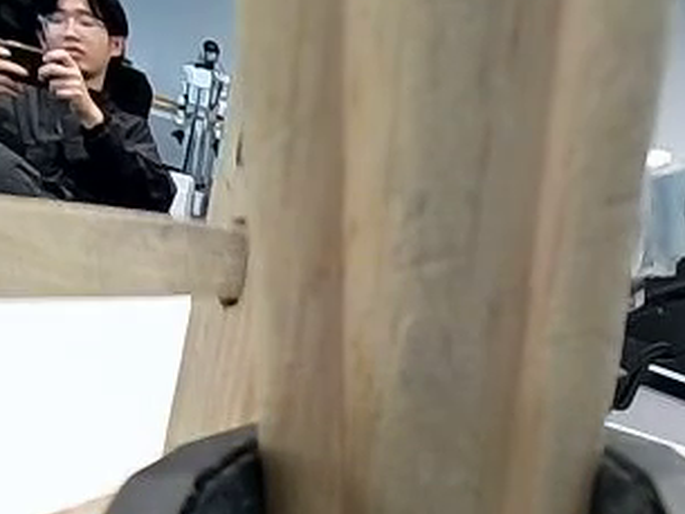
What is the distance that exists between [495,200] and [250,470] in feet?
0.142

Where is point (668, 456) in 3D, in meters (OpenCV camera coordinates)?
(0.038, 0.023, 0.073)

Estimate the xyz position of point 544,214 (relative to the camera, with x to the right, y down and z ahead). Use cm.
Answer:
(2.2, -0.5, 7.4)

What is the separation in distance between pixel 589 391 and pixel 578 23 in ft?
0.128

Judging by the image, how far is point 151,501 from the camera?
0.228 feet

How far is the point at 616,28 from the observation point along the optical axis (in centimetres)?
7.2

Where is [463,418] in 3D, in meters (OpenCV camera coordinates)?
(0.014, 0.019, 0.076)

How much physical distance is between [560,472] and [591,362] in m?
0.014

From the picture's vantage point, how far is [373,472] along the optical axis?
78 millimetres

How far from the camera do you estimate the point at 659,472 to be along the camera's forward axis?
69 millimetres

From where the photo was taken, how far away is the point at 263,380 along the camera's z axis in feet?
0.272

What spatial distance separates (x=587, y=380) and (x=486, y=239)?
20mm

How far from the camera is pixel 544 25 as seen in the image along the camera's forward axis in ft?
0.238

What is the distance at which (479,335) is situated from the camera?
0.244 feet

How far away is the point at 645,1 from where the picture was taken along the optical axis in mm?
72

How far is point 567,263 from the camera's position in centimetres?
7.4

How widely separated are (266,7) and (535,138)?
32 mm
